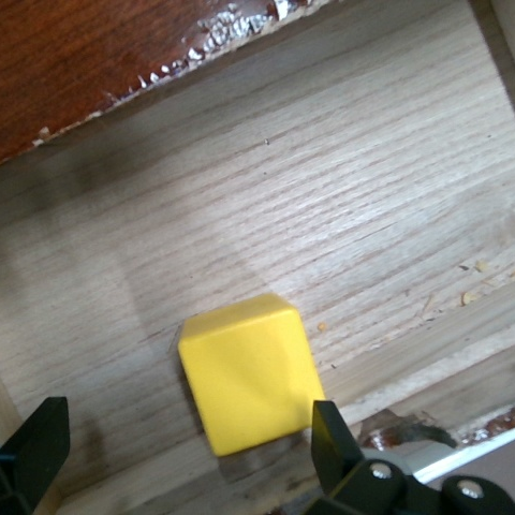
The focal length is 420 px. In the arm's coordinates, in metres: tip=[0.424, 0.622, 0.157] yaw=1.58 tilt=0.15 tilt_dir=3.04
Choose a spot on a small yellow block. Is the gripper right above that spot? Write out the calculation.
Small yellow block: at (246, 356)
Going straight down, the gripper lands at: (194, 410)
Gap right in the picture ≈ 0.020 m
Gap up in the picture ≈ 0.022 m
Picture right, in the arm's axes = (cos(yaw), sin(yaw)) = (cos(1.58), sin(1.58)) = (-0.009, 1.000)
Picture up, in the arm's axes = (-sin(yaw), cos(yaw)) = (-1.000, -0.009)
Move = gap right · picture right + gap up · picture up = 0.020 · (-0.009, 1.000) + 0.022 · (-1.000, -0.009) = (-0.022, 0.020) m
Goal = tip + move = (0.424, 0.622) + (-0.022, 0.020) = (0.402, 0.642) m
Length of the move = √((-0.022)² + 0.020²) = 0.030 m
Lined up (within 0.02 m)? 0.030 ≥ 0.02, so no
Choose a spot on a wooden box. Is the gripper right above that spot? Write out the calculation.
Wooden box: at (353, 165)
Going straight down, the gripper lands at: (194, 410)
Gap right in the picture ≈ 0.079 m
Gap up in the picture ≈ 0.107 m
Picture right, in the arm's axes = (cos(yaw), sin(yaw)) = (cos(1.58), sin(1.58)) = (-0.009, 1.000)
Picture up, in the arm's axes = (-sin(yaw), cos(yaw)) = (-1.000, -0.009)
Move = gap right · picture right + gap up · picture up = 0.079 · (-0.009, 1.000) + 0.107 · (-1.000, -0.009) = (-0.108, 0.078) m
Goal = tip + move = (0.424, 0.622) + (-0.108, 0.078) = (0.316, 0.700) m
Length of the move = √((-0.108)² + 0.078²) = 0.133 m
Lined up (within 0.02 m)? 0.133 ≥ 0.02, so no
